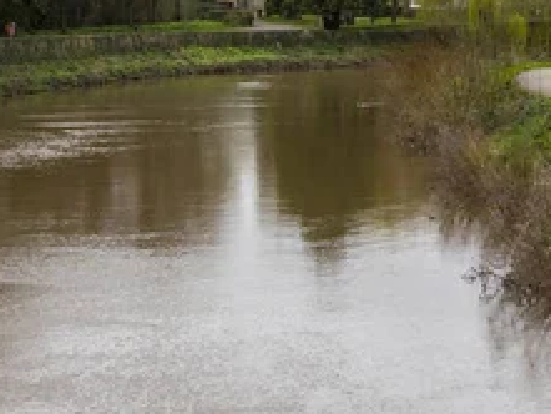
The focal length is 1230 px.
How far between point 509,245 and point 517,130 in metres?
6.13

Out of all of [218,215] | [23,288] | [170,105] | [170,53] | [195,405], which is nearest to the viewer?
[195,405]

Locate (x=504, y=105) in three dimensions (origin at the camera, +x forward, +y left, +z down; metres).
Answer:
(23.25, -4.35, -1.91)

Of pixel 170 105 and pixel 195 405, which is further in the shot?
pixel 170 105

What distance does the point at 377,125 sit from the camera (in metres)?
29.2

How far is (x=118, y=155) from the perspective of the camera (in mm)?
24491

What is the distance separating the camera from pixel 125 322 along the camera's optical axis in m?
12.1

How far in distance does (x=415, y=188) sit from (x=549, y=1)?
20.4m

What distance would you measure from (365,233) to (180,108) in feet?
62.7

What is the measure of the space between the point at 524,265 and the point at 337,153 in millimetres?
11590

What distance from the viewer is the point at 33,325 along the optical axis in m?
12.1

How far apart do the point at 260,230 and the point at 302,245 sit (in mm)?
1169

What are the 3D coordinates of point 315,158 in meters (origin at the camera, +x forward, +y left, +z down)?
(24.00, -0.78, -0.95)

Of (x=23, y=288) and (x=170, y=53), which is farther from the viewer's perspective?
(x=170, y=53)

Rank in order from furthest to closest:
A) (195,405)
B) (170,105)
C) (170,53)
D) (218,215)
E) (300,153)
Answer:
(170,53)
(170,105)
(300,153)
(218,215)
(195,405)

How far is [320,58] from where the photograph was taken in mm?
54194

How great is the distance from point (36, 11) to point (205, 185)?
32.8 metres

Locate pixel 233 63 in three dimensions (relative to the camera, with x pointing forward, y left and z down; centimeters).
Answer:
(5138, 177, -600)

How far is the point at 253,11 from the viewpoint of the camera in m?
75.3

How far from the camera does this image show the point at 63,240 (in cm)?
1626

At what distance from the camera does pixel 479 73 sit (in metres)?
25.4

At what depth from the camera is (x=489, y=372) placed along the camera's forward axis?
10651 mm

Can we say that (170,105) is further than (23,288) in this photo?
Yes
